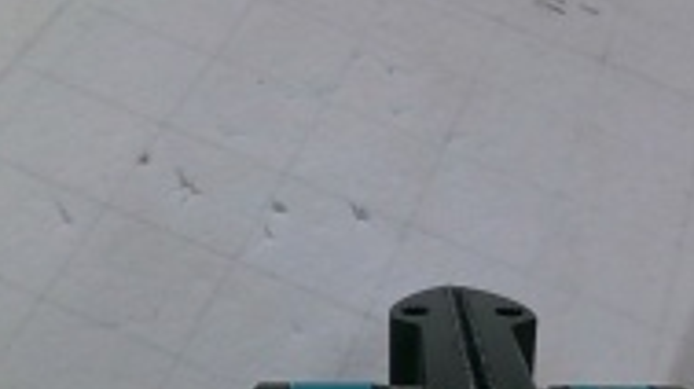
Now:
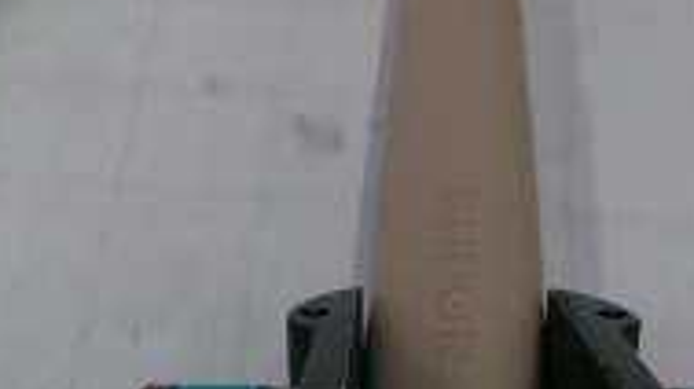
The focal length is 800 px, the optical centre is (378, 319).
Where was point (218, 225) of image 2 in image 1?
[459, 29]
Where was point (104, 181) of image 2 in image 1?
out of view
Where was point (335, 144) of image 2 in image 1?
[553, 12]
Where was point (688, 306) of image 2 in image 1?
out of view
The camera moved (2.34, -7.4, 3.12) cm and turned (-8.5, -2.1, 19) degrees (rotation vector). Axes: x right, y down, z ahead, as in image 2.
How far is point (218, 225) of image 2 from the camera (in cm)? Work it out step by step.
In image 1: (459, 29)
Lens distortion: small
With the camera's turn undone = (459, 29) rotated by (8.5, 2.1, -19) degrees = (368, -130)
Parallax in y = -130 - 225 = -355 px
Pixels from centre = -130 - 319 = -449 px
Depth = (focal length · move down - pixels from centre · move ahead) / parallax = (800 · (-7.4) - (-449) · 3.12) / (-355) = (-5920 - (-1400.88)) / (-355) = -4519.12 / (-355) = 12.7 cm
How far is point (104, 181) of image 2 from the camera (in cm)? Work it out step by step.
In image 1: out of view, so can't triangulate
Estimated depth ≈ 12.9 cm
